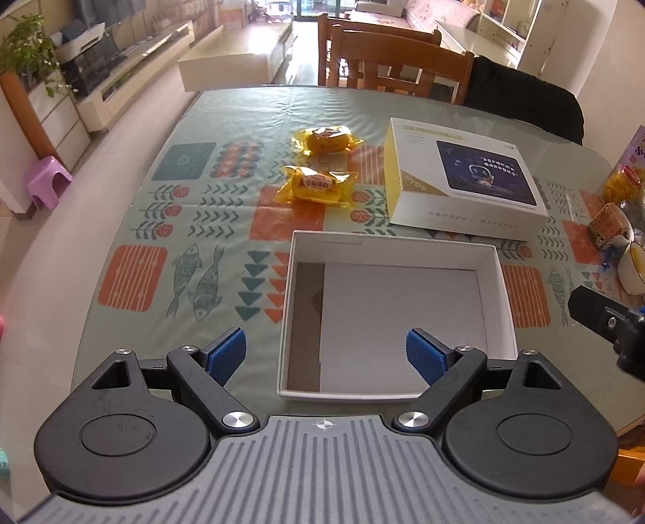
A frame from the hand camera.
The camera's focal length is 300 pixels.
[INFO] shallow open white cardboard box position in the image: (397, 319)
[INFO] pixel (243, 308) depth estimate: 320 millimetres.
[INFO] distance camera to pixel (234, 139): 466 millimetres.
